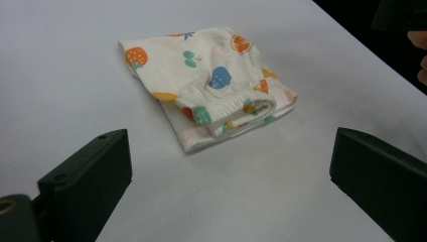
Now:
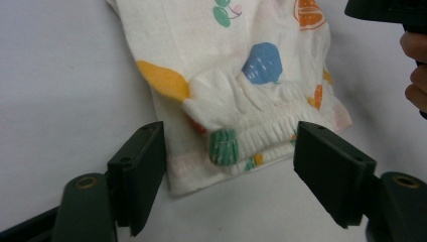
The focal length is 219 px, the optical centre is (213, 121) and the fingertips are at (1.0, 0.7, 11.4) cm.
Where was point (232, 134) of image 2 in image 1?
[203, 108]
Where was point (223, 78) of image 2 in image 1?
[194, 87]
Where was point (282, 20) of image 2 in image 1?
[226, 53]
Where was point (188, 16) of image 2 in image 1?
[172, 68]
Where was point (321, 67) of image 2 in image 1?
[260, 69]
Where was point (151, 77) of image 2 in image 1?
[159, 96]
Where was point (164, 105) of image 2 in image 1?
[170, 110]
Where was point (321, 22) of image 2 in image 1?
[250, 46]
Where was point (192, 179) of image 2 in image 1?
[193, 139]
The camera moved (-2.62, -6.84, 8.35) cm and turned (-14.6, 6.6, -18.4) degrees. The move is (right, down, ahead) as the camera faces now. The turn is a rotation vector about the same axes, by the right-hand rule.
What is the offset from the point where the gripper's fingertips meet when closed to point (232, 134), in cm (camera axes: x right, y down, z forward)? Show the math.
Same point in image 1: (203, 108)
Lens distortion: small
Without the rotation = (203, 108) rotated by (14.6, -6.6, 18.4) degrees = (191, 43)
Shift in y = 43 − 134 = -91 px
Pixels from centre = 43 − 121 = -78 px
Depth = (focal length × move down − pixels from centre × move ahead) / shift = (219 × (-6.84) − (-78) × 8.35) / (-91) = (-1497.96 − (-651.3)) / (-91) = -846.66 / (-91) = 9.3 cm
Right of the camera = (x − centre x) × depth / focal length = (232 − 213) × 9.3 / 219 = 0.8 cm
Down from the camera = (y − centre y) × depth / focal length = (134 − 121) × 9.3 / 219 = 0.6 cm
Offset = (right, down, depth) − fingertips = (0.8, 0.6, 9.3) − (1.0, 0.7, 11.4) = (-0.2, -0.1, -2.1) cm
Would closing now pinch that exact spot? yes
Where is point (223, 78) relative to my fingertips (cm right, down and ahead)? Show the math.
Same point in image 1: (194, 87)
Lens distortion: small
Without the rotation = (194, 87) rotated by (14.6, -6.6, 18.4) degrees = (188, 17)
Shift in y = 17 − 78 = -61 px
Pixels from centre = 17 − 121 = -104 px
Depth = (focal length × move down − pixels from centre × move ahead) / shift = (219 × (-6.84) − (-104) × 8.35) / (-61) = (-1497.96 − (-868.4)) / (-61) = -629.56 / (-61) = 10.3 cm
Right of the camera = (x − centre x) × depth / focal length = (223 − 213) × 10.3 / 219 = 0.5 cm
Down from the camera = (y − centre y) × depth / focal length = (78 − 121) × 10.3 / 219 = -2.0 cm
Offset = (right, down, depth) − fingertips = (0.5, -2.0, 10.3) − (1.0, 0.7, 11.4) = (-0.5, -2.7, -1.1) cm
Would closing now pinch that exact spot? no
